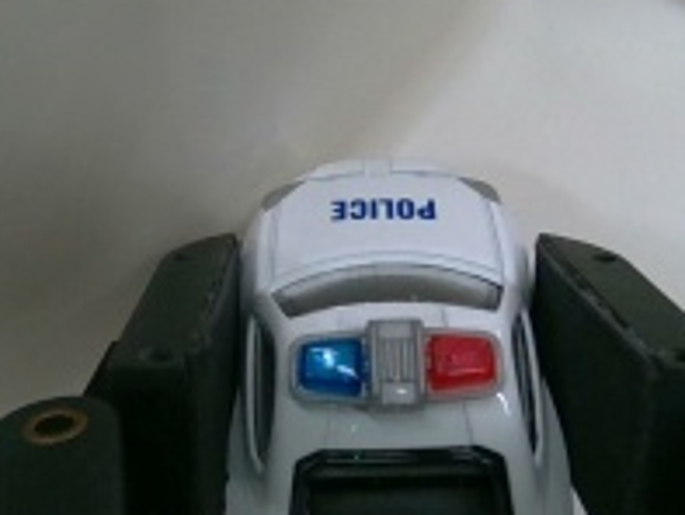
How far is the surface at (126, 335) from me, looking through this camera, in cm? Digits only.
7.5
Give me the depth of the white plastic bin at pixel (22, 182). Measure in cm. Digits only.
7.7
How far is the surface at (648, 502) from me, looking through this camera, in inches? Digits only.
3.0
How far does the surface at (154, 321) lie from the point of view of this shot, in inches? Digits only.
3.1
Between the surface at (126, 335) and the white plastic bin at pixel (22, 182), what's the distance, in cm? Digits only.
1.9
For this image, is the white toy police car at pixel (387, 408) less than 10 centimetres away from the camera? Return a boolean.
true
